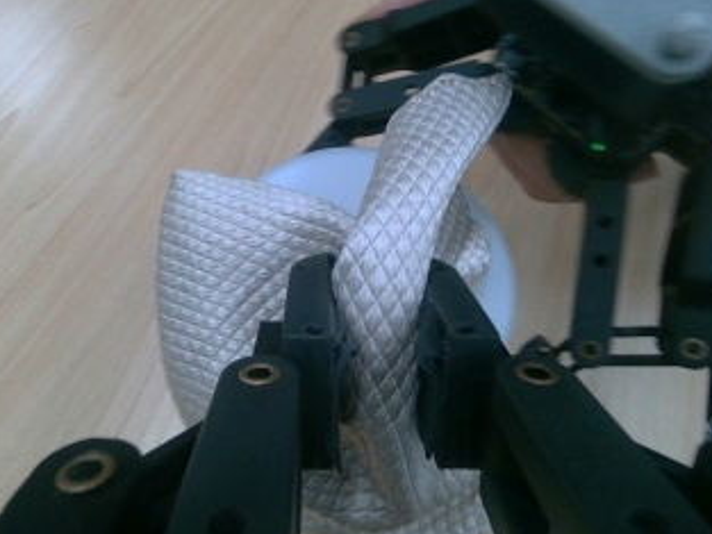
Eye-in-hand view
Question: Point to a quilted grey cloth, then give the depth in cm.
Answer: column 235, row 269, 12.2 cm

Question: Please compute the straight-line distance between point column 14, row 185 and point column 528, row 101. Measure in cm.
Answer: 27.1 cm

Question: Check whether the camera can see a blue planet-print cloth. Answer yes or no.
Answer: no

